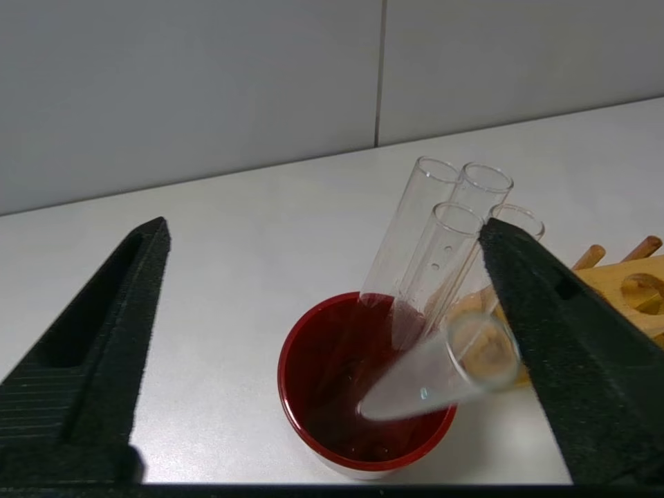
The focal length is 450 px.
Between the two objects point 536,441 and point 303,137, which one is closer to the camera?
point 536,441

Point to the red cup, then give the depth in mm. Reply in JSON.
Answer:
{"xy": [366, 387], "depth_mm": 260}

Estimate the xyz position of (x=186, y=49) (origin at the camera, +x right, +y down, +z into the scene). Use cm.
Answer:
(-9.7, -13.3, 28.8)

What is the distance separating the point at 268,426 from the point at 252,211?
0.563 ft

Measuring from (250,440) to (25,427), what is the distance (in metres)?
0.234

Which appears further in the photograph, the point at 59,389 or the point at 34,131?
the point at 34,131

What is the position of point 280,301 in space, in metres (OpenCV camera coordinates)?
(-0.038, 0.038, 0.326)

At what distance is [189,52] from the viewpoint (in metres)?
0.290

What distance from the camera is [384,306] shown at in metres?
0.225

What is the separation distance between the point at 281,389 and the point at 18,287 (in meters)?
0.272

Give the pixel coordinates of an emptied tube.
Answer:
(438, 370)

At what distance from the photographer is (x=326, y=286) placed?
33.1cm

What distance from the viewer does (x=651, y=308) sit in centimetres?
22.7

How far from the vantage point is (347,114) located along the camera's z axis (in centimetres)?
36.3

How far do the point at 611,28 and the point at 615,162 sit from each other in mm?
100

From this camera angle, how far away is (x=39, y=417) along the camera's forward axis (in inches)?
2.53

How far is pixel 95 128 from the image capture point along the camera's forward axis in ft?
1.068

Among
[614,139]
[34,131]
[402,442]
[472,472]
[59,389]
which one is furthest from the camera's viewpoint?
[614,139]

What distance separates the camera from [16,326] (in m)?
0.323
